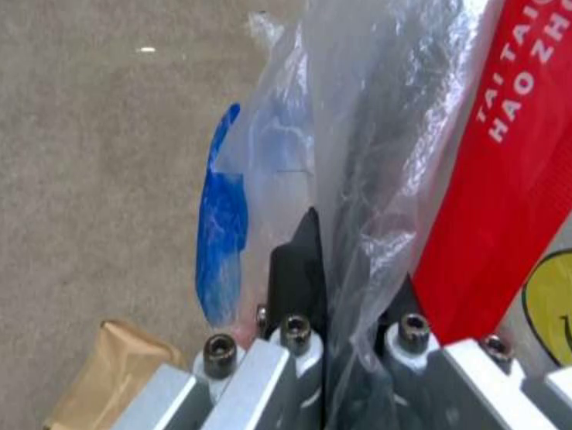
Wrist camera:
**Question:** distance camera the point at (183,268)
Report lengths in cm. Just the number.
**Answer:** 56.0

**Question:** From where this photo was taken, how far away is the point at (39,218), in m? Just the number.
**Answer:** 0.516

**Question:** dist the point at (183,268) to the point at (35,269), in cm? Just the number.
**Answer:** 18.7

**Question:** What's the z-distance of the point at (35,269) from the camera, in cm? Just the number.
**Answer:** 48.8

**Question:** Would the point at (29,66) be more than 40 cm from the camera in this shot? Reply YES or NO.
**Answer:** YES.

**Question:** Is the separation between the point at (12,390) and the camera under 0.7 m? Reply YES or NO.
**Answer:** YES.

